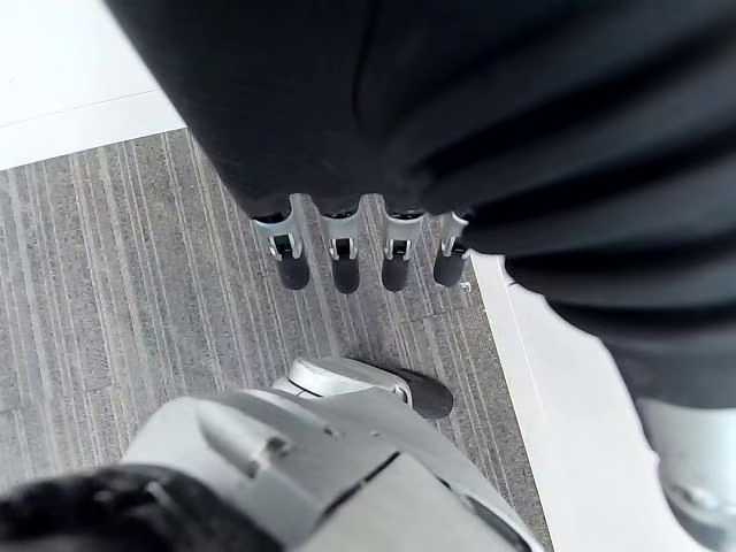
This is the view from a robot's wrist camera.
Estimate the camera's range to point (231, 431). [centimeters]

11 cm

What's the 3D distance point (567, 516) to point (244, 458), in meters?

0.56 m

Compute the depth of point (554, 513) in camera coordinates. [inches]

21 in

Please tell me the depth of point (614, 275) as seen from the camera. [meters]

0.07 m

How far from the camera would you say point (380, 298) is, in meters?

0.62 m

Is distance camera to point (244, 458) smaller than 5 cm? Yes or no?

no

